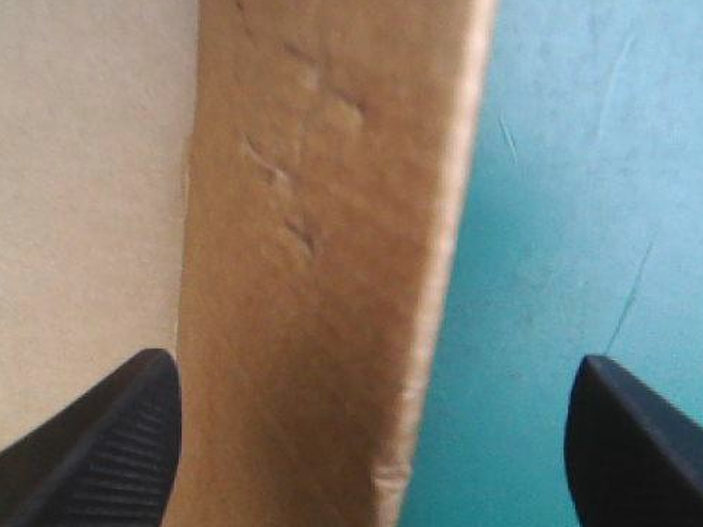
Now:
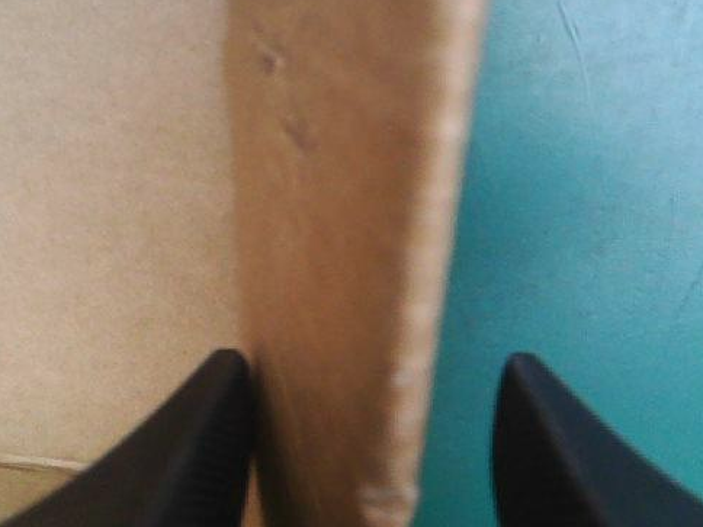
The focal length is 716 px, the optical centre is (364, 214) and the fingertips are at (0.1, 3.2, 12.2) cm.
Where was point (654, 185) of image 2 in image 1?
[573, 269]
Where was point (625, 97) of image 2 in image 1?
[550, 197]
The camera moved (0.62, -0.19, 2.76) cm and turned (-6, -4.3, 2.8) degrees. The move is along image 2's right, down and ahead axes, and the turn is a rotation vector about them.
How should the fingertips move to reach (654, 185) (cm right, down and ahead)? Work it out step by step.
Same point in image 1: (573, 269)
Lens distortion: small
With the camera's turn undone = (573, 269) rotated by (6, 4.3, -2.8) degrees = (633, 182)
Parallax in x = 633 - 654 = -21 px
Pixels from centre = 633 - 364 = 269 px
Depth = (focal length * move right - pixels from centre * move ahead) / parallax = (716 * 0.62 - 269 * 2.76) / (-21) = (443.92 - 742.44) / (-21) = -298.52 / (-21) = 14.2 cm
Right of the camera = (x - centre x) * depth / focal length = (654 - 364) * 14.2 / 716 = 5.8 cm
Down from the camera = (y - centre y) * depth / focal length = (185 - 214) * 14.2 / 716 = -0.6 cm
Offset = (right, down, depth) - fingertips = (5.8, -0.6, 14.2) - (0.1, 3.2, 12.2) = (5.7, -3.8, 2.0) cm
Would closing now pinch that exact spot? no
